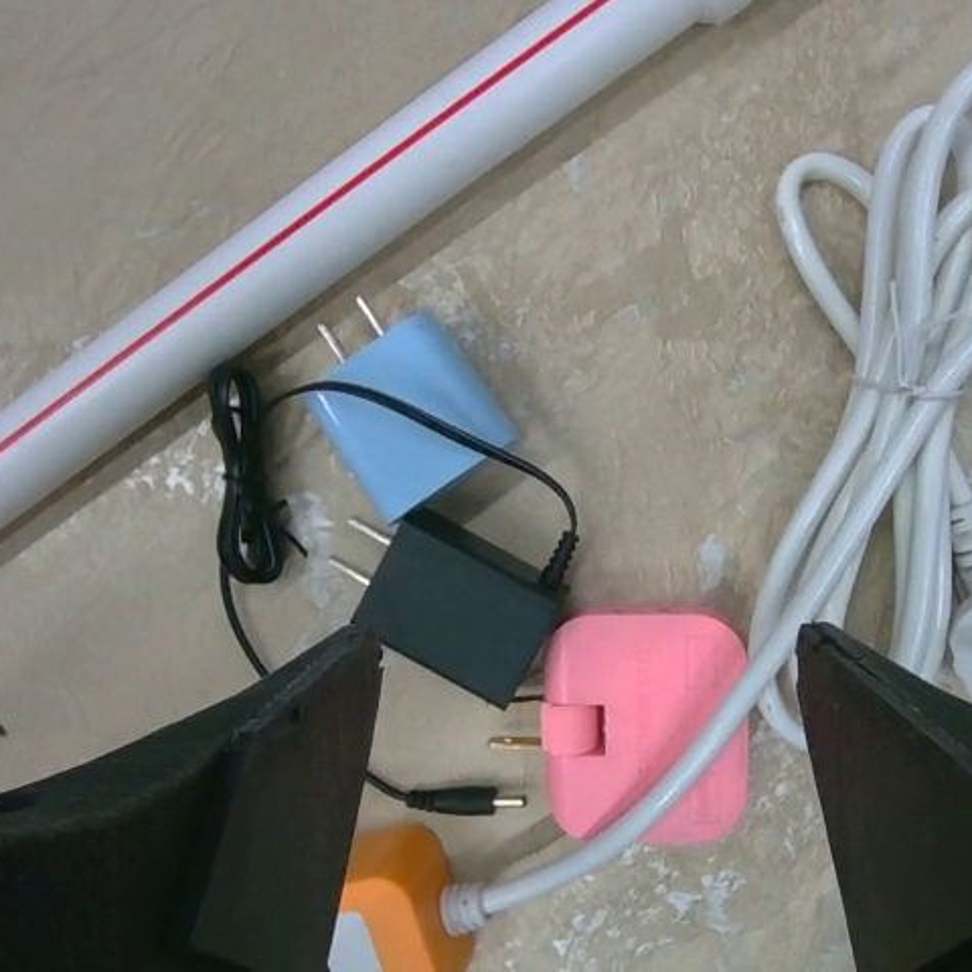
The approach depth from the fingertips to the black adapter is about 5.7 centimeters.
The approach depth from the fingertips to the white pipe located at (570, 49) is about 15.0 centimeters.
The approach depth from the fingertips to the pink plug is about 4.8 centimeters.
